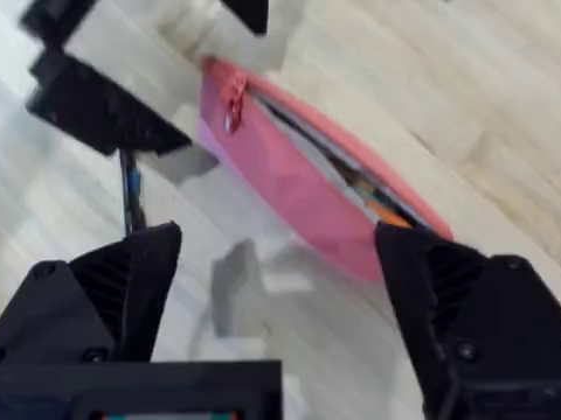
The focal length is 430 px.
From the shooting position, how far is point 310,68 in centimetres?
38.6

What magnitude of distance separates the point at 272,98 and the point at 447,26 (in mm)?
202

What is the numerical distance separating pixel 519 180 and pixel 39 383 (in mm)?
380

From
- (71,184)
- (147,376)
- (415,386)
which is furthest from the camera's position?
(71,184)

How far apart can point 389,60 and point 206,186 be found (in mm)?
200

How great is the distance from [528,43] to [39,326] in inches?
16.77

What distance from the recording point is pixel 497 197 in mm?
368

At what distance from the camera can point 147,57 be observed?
396mm

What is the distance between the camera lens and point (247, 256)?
0.375 metres

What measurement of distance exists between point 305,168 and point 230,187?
0.104 m

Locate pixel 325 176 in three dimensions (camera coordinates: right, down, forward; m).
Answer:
(0.031, -0.023, 0.294)

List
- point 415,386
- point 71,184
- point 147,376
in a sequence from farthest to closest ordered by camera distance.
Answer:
point 71,184 > point 415,386 > point 147,376

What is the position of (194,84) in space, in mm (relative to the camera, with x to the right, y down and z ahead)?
(-79, -116, 391)

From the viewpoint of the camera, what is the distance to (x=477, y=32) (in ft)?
1.250

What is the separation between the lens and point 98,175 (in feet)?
1.274

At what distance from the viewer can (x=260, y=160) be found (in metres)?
0.319

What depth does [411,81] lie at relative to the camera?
380mm

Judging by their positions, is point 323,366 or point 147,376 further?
point 323,366

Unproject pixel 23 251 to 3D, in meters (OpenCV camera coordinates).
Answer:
(-0.233, 0.038, 0.386)

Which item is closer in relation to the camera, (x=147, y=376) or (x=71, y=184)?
(x=147, y=376)

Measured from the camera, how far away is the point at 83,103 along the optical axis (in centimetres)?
24.6

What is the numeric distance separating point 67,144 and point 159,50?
122mm

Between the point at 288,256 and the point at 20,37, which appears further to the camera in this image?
the point at 20,37
